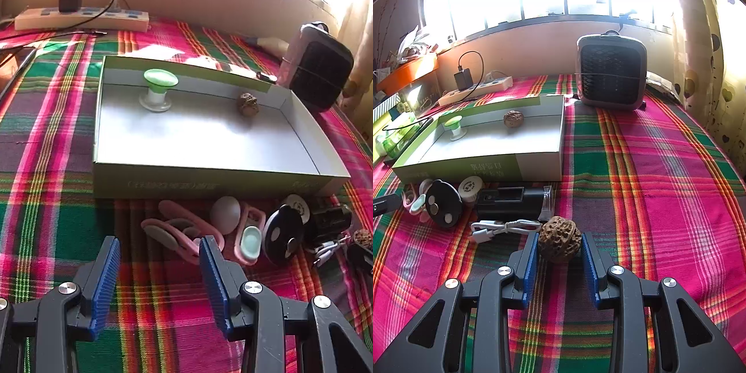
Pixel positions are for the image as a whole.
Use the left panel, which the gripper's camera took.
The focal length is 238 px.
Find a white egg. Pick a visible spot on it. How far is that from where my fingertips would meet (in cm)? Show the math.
Where the fingertips would meet: pixel (158, 243), depth ≈ 13.1 cm
White egg: pixel (226, 215), depth ≈ 14.8 cm
Forward = object depth − fingertip depth = 14.8 − 13.1 = 1.7 cm
Right of the fingertips ≈ 4.3 cm
Down from the fingertips ≈ -1.3 cm
Straight-line distance = √(forward² + right² + down²) = √(1.7² + 4.3² + (-1.3)²) = 4.8 cm
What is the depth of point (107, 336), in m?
0.107
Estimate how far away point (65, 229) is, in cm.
13.9
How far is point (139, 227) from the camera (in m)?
0.151
